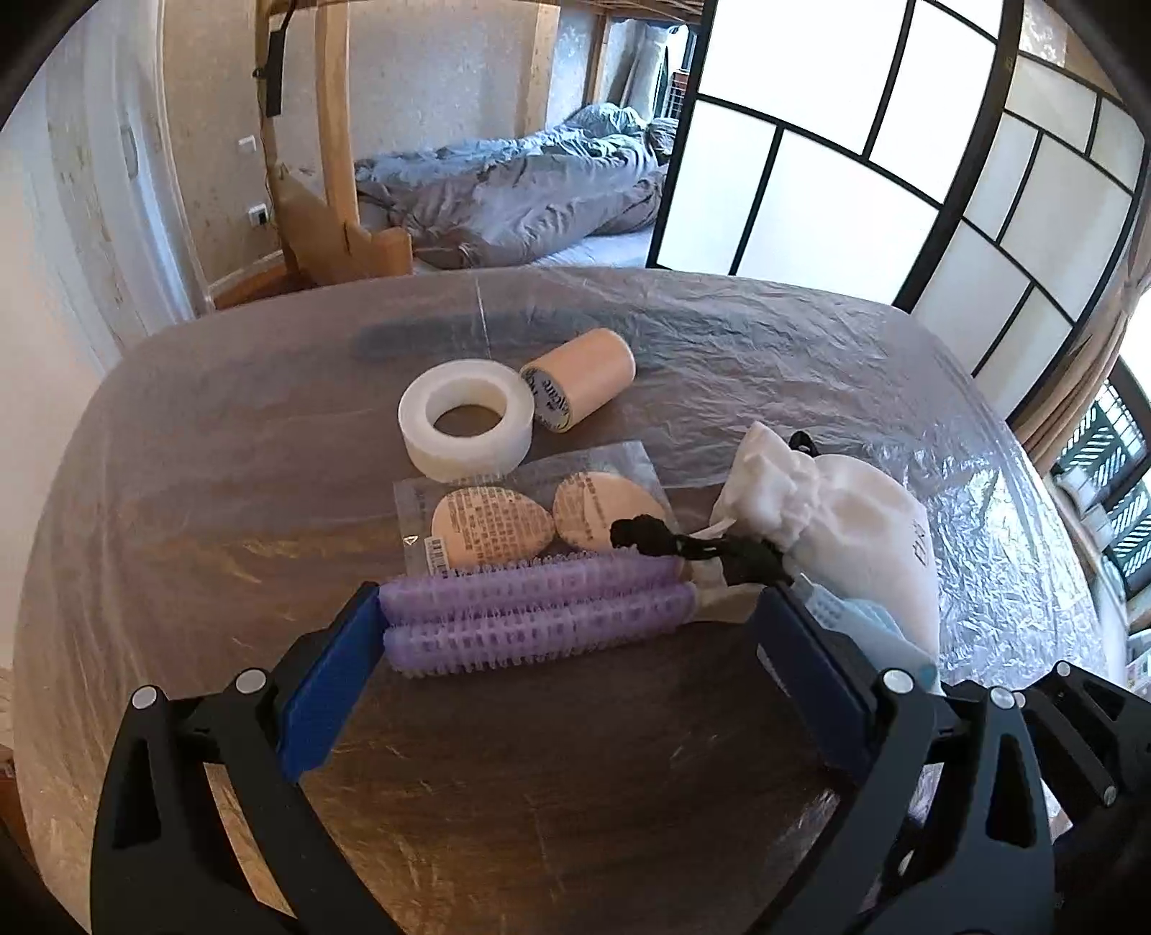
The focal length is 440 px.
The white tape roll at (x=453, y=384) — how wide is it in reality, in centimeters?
5 cm wide.
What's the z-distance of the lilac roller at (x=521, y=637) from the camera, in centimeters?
That's 11 cm.
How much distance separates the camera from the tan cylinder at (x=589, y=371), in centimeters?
It's 17 cm away.
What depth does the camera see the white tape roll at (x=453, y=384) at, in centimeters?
That's 17 cm.
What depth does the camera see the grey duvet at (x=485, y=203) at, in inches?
43 in, roughly.
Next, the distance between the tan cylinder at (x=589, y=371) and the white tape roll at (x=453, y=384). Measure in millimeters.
I'd say 53 mm.
